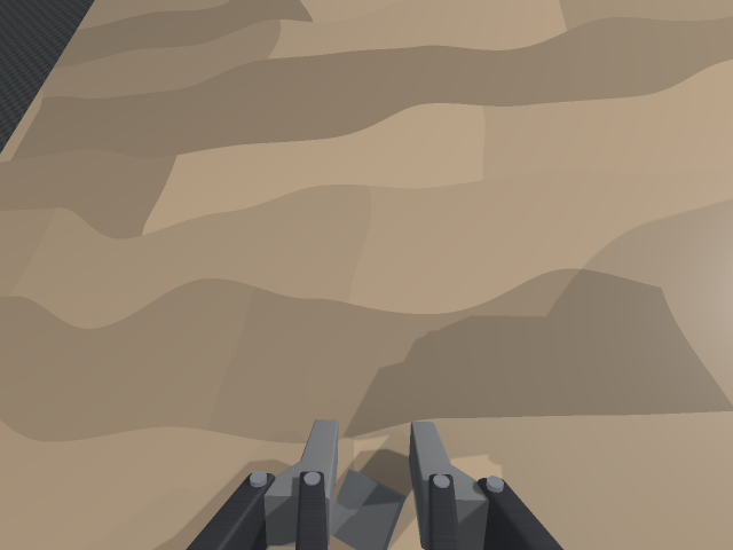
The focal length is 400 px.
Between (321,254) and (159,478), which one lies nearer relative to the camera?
(159,478)

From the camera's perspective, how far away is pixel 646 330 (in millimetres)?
158

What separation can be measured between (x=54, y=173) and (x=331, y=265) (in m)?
0.21

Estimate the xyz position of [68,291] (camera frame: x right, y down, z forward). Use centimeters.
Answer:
(-16.0, 0.9, 21.6)

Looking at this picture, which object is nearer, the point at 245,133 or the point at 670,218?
the point at 670,218

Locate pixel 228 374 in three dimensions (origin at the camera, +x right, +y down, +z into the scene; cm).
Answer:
(-6.1, 4.4, 17.9)

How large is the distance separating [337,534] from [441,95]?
8.93 inches

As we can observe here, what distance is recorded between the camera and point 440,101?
9.37 inches

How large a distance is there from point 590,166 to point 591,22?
0.387 feet

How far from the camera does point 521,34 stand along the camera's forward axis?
0.835 feet

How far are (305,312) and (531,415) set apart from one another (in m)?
0.10

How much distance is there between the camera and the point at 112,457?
16.9 centimetres

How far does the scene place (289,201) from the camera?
0.22 metres

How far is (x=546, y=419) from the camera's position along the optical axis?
0.489 ft

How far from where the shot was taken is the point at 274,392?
171 mm

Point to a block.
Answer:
(365, 512)

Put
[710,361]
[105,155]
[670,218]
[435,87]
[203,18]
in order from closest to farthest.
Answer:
[710,361] < [670,218] < [435,87] < [105,155] < [203,18]

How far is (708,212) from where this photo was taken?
0.18m
